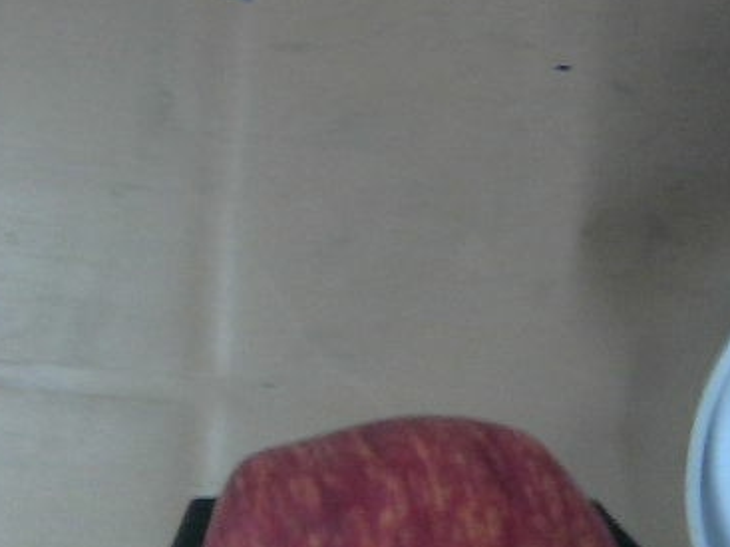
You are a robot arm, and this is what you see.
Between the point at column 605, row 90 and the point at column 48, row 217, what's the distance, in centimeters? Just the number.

18.9

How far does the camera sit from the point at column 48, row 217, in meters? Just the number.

0.304

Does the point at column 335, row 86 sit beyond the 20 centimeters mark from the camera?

yes

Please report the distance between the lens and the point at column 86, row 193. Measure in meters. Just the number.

0.302

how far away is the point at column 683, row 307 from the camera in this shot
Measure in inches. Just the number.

12.4

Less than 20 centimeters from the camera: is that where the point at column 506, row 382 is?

no

